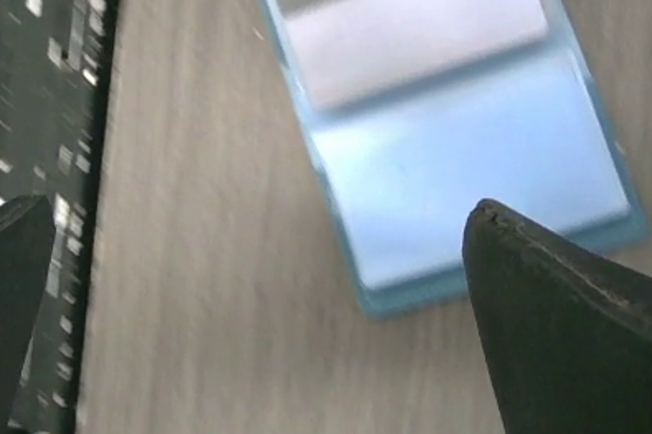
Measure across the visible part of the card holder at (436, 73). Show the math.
True span ≈ 10.0 cm
Opposite edges: (303, 128), (570, 28)
Span in pixels = √((570 − 303)² + (128 − 28)²) = 285 px
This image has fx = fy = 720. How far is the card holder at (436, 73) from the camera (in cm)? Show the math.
Distance from the camera = focal length × true span ÷ span in pixels = 720 × 10.0 ÷ 285 = 25.3 cm
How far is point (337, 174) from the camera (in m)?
0.263
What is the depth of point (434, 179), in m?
0.255
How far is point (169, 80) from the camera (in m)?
0.289
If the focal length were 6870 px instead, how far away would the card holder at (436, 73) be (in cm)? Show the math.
Distance from the camera = focal length × true span ÷ span in pixels = 6870 × 10.0 ÷ 285 = 241.1 cm
